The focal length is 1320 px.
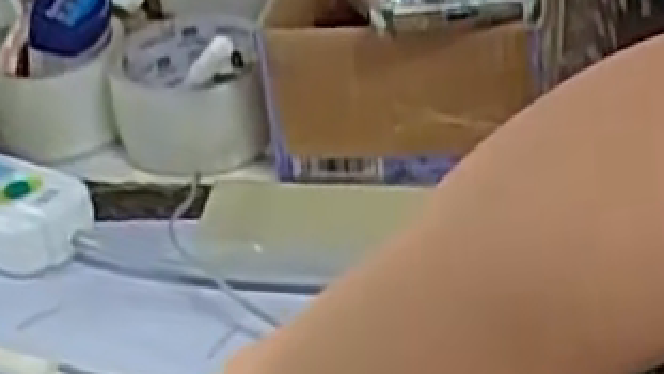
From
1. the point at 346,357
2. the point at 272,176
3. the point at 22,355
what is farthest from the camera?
the point at 272,176

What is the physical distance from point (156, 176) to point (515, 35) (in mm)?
209

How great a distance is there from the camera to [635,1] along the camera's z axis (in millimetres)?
1801

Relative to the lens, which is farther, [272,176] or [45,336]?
[272,176]

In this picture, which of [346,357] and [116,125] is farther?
[116,125]

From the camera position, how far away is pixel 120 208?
0.675 metres

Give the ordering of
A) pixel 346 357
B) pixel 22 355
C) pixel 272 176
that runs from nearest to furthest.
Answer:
pixel 346 357 < pixel 22 355 < pixel 272 176

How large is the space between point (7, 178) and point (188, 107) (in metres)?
0.096

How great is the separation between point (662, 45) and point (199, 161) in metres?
0.393

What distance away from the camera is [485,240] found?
0.287 meters

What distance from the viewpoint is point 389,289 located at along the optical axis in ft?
0.921

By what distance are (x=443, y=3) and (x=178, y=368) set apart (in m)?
0.198

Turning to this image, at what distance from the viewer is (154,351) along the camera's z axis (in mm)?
567

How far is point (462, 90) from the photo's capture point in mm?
603

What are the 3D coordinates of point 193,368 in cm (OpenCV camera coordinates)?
(-5.7, 7.5, 55.3)

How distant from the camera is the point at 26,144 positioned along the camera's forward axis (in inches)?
28.16

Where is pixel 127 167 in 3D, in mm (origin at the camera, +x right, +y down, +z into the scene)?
(-108, -10, 698)

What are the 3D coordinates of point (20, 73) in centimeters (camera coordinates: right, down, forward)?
(-16.8, -6.1, 71.6)

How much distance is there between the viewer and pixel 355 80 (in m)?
0.614

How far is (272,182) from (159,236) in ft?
0.222

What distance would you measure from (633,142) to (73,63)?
42.4 cm

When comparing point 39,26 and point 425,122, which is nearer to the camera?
point 425,122

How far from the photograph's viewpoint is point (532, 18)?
59.0cm
